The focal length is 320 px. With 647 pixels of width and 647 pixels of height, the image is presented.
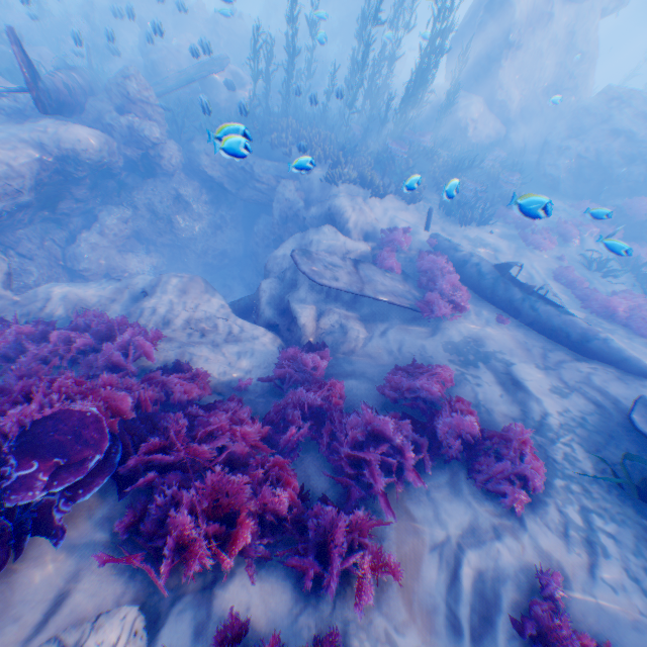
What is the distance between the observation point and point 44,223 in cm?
1133

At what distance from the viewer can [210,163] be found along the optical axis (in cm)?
1386

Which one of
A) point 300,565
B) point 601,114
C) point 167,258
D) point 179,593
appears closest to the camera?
point 179,593

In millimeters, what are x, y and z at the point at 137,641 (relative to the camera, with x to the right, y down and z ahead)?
(-1641, 2812, 2861)

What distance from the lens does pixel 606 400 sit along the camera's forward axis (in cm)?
643

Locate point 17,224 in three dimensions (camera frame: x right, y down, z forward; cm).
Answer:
(-965, -311, 1020)

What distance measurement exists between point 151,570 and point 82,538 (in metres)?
0.91

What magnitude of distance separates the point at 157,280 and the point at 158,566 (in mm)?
7378

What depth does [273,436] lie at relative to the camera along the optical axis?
5410mm

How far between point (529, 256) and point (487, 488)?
12054 millimetres

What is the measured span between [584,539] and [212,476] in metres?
4.93

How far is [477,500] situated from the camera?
4633 millimetres

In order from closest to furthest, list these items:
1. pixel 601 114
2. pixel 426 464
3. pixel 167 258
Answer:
pixel 426 464 < pixel 167 258 < pixel 601 114

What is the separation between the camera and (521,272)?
12.5 metres

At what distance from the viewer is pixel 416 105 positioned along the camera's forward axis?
49.5ft

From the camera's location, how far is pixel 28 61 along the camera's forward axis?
8.52 meters

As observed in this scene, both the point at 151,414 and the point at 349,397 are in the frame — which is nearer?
the point at 151,414

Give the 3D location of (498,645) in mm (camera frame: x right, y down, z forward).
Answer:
(1901, 3489, 3506)

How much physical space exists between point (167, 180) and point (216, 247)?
3.35 m

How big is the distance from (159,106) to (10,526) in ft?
49.3

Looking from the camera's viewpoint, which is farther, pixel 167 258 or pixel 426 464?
pixel 167 258

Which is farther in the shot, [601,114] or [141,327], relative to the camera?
[601,114]

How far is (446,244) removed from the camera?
39.1 feet
